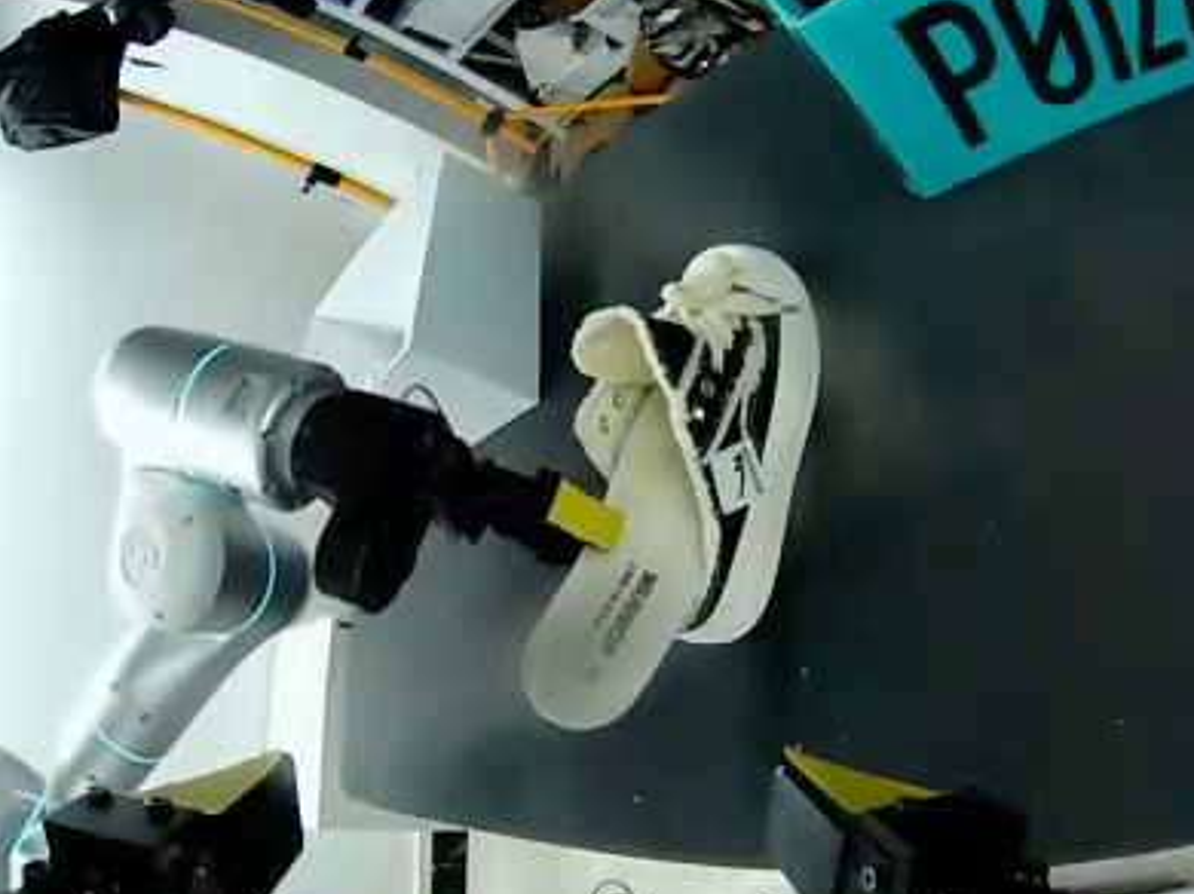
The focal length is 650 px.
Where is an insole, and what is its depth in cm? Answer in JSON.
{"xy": [613, 619], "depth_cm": 32.8}
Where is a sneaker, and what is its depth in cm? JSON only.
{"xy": [730, 347], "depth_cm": 33.9}
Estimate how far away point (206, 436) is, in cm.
35.4
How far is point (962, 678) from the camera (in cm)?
25.7
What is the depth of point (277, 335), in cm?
172.3
